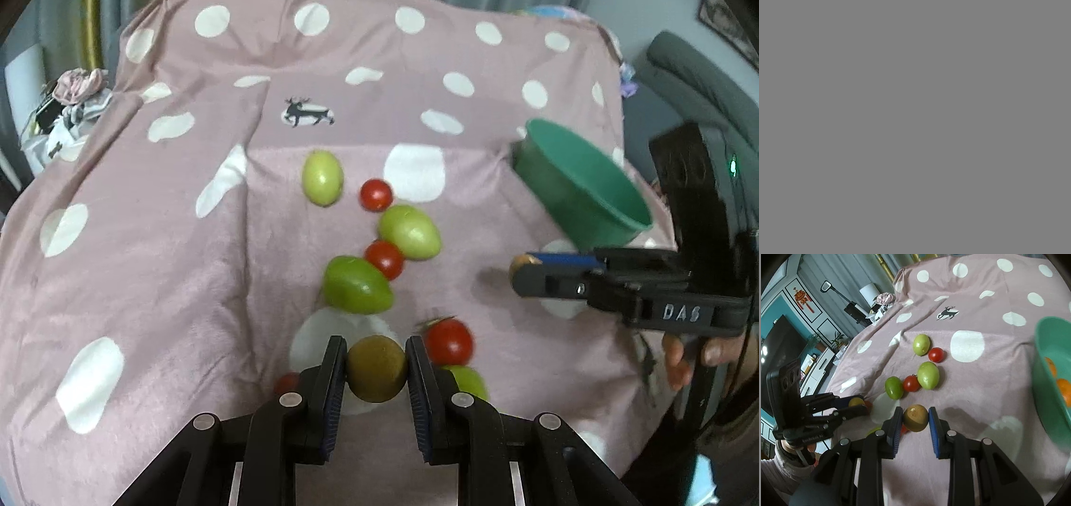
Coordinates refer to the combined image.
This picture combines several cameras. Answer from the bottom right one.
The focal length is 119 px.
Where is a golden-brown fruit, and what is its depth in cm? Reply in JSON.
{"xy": [915, 418], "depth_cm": 11.1}
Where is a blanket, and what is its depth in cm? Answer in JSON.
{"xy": [974, 394], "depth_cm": 15.6}
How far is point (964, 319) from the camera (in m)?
0.260
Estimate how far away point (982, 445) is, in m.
0.061
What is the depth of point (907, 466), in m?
0.133
